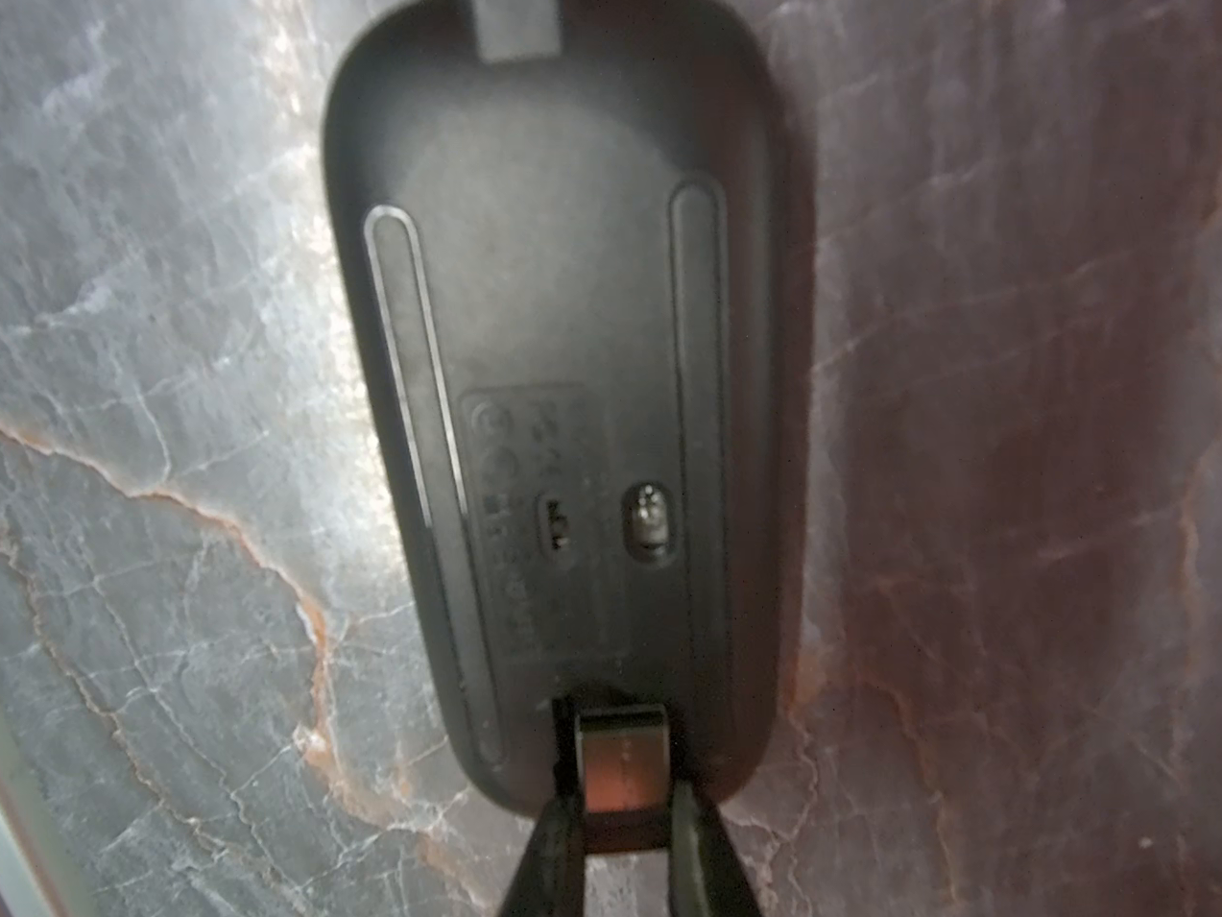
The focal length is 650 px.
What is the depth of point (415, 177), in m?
0.067
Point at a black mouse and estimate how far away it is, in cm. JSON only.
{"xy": [558, 301], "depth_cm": 7.1}
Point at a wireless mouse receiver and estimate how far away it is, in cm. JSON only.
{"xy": [620, 770], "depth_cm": 8.9}
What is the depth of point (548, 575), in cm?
8.3
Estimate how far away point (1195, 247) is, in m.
0.097
